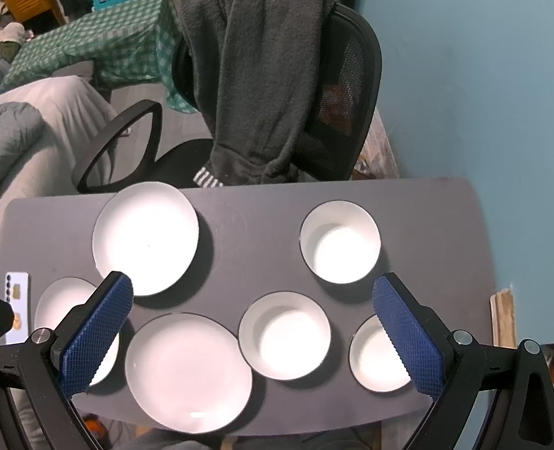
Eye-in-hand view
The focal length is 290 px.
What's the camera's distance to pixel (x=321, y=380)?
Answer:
348 millimeters
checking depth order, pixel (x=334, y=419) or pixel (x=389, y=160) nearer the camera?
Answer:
pixel (x=334, y=419)
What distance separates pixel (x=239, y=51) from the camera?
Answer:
429 millimeters
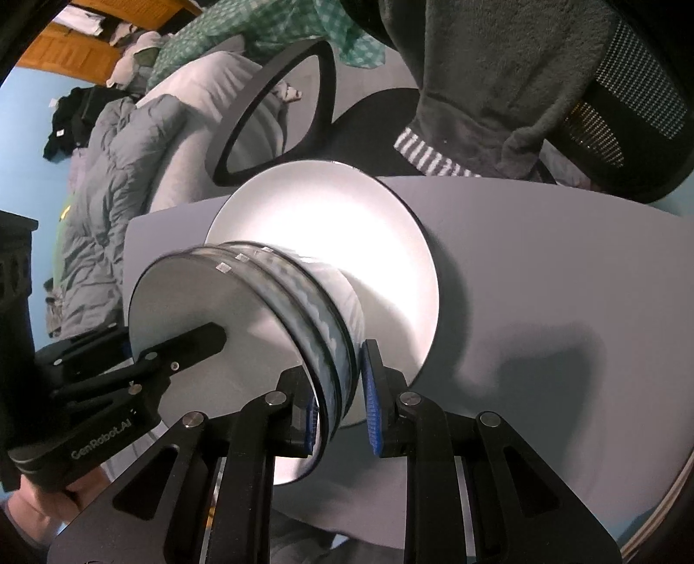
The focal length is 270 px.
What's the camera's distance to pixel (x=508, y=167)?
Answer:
282 millimeters
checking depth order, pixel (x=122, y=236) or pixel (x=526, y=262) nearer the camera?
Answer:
pixel (x=526, y=262)
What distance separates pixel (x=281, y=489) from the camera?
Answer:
231 millimeters
